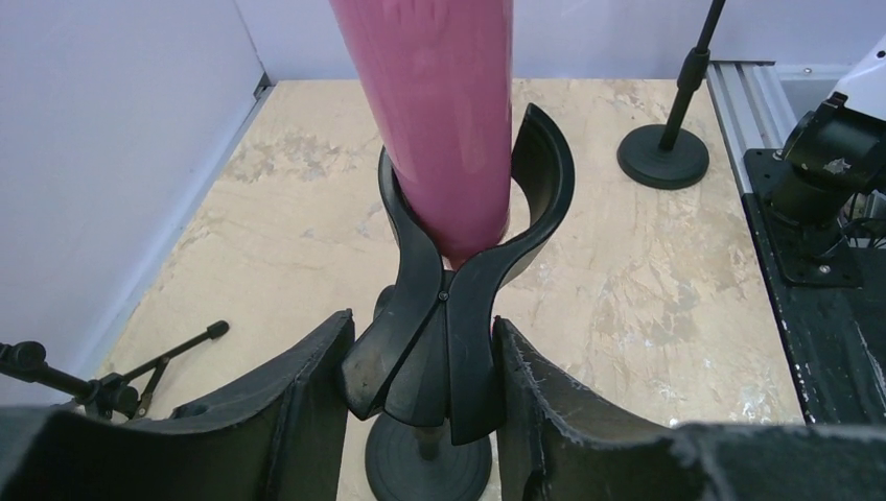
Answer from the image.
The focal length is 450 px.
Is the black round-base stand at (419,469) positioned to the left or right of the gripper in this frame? left
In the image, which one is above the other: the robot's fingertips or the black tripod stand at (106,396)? the robot's fingertips
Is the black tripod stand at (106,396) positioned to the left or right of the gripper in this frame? left
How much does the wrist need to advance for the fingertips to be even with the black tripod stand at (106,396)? around 0.093 m
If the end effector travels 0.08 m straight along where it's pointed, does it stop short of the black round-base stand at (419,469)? no
